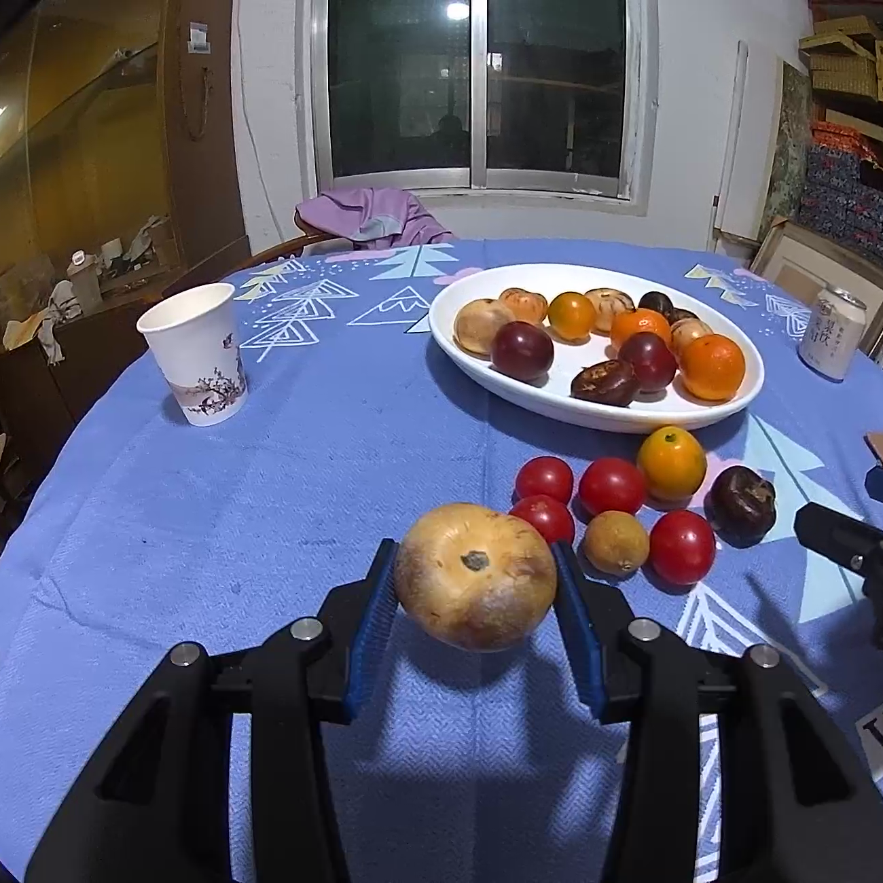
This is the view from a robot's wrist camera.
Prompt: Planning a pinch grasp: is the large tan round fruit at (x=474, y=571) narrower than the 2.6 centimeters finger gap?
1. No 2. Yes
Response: 1

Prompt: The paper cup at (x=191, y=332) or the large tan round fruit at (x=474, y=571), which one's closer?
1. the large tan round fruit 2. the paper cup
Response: 1

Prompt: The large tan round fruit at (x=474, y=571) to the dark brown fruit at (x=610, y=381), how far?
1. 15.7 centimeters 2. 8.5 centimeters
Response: 1

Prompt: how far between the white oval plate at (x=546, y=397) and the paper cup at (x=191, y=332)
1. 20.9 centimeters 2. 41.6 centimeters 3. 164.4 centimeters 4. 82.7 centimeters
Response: 1

